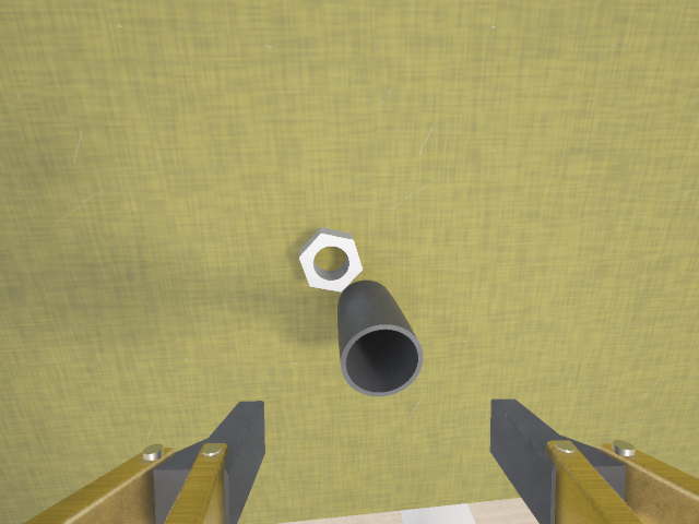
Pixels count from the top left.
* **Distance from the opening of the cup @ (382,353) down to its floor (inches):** 2.7 in
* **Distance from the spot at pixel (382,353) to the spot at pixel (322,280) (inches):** 2.6 in
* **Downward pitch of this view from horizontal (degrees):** 71 degrees
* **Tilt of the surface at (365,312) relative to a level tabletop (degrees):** 89 degrees
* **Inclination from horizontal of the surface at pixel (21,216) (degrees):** 0 degrees
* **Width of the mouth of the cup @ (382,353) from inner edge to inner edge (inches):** 1.7 in
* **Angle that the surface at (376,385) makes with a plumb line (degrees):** 0 degrees
